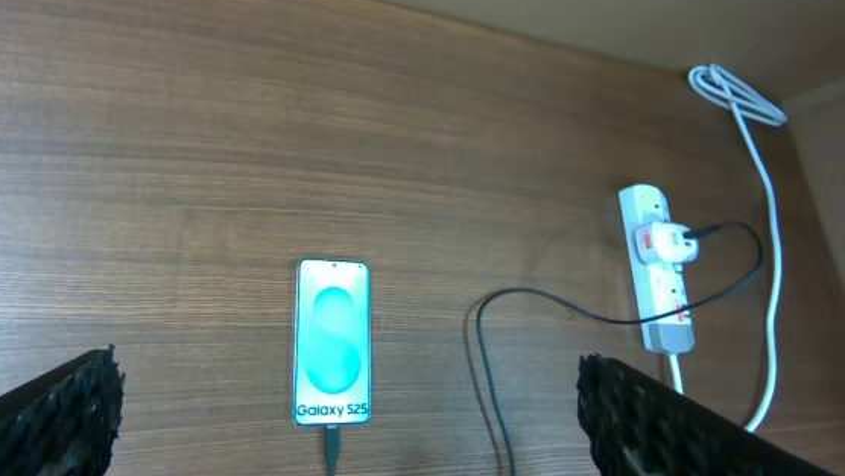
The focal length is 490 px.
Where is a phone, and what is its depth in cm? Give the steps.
Pixel: (333, 307)
Opposite edges: (332, 260), (332, 423)
Apparent span = 423 - 260 = 163 px
True span: about 14.4 cm
Distance from the camera = focal length * true span / apparent span = 490 * 14.4 / 163 = 43.3 cm
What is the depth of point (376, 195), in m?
0.521
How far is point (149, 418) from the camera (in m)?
0.389
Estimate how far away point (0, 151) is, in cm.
41.1
